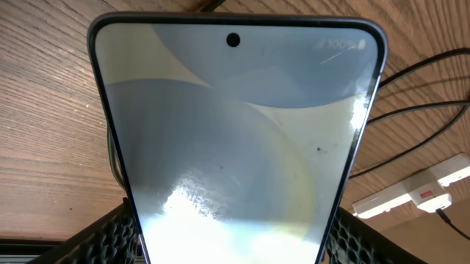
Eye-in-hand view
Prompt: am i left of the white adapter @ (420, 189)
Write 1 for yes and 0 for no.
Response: 1

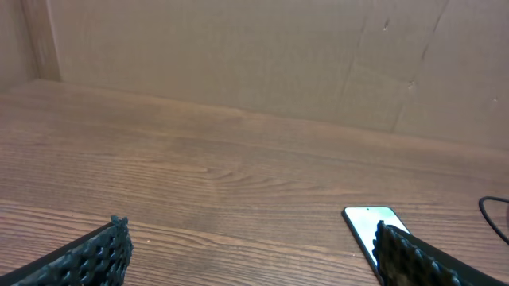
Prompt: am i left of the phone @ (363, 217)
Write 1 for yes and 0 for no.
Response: 1

